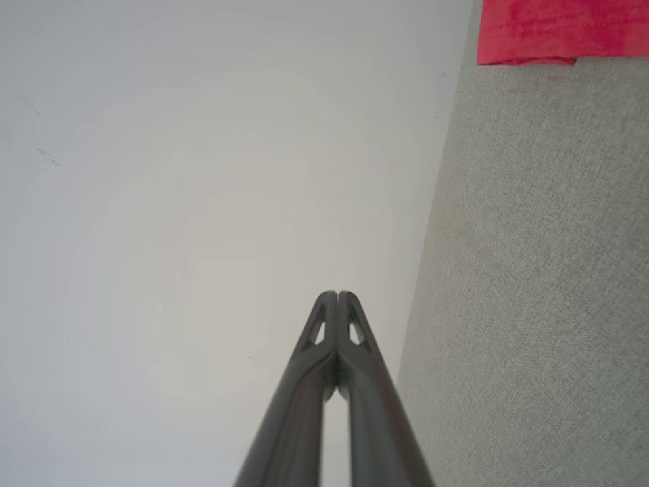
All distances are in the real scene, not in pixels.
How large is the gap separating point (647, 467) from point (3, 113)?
797 mm

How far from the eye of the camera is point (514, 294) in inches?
8.38

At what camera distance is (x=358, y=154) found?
597 mm

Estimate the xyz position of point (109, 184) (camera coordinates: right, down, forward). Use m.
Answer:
(-0.368, -0.102, 0.573)

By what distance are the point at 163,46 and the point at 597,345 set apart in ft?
2.00

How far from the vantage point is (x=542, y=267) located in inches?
7.34

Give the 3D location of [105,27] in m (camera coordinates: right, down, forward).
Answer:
(-0.316, -0.312, 0.473)

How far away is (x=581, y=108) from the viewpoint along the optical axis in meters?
0.16

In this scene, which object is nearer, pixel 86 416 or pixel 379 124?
pixel 379 124

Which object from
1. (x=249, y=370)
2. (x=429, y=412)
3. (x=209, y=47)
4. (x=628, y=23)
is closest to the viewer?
(x=628, y=23)

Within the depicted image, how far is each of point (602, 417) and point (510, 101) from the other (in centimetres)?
19.6

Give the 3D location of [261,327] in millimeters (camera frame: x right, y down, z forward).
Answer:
(-130, 174, 700)

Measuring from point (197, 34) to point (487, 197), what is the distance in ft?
1.59

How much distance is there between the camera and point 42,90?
499 millimetres

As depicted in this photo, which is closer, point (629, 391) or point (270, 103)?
point (629, 391)

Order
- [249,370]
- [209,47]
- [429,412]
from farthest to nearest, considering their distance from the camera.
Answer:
1. [249,370]
2. [209,47]
3. [429,412]

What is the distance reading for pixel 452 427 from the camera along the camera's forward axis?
1.000 feet

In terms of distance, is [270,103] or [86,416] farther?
[86,416]

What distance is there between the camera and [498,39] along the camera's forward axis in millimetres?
184

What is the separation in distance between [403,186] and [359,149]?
4.40 inches

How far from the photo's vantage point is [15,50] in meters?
0.47

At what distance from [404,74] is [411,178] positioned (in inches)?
7.01

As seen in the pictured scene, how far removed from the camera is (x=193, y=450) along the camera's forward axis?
91.1 centimetres
